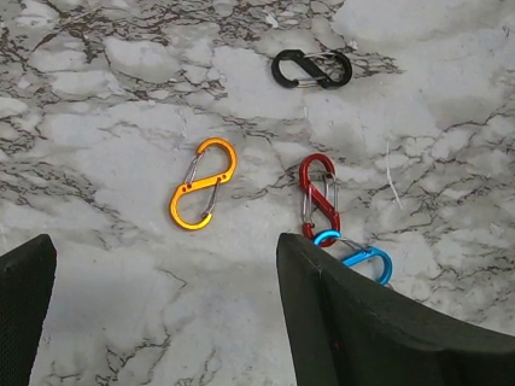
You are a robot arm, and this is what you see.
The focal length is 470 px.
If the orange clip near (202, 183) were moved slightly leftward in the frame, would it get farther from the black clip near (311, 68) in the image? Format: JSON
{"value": "yes"}
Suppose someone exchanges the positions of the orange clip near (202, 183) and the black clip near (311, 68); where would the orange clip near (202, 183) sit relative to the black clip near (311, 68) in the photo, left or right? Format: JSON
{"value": "right"}
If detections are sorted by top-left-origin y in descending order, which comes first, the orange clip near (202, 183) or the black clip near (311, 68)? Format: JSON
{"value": "the orange clip"}
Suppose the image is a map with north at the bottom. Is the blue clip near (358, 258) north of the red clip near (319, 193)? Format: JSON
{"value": "yes"}
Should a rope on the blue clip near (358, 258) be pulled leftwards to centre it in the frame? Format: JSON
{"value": "yes"}
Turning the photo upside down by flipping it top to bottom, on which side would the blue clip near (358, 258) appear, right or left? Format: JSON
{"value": "right"}
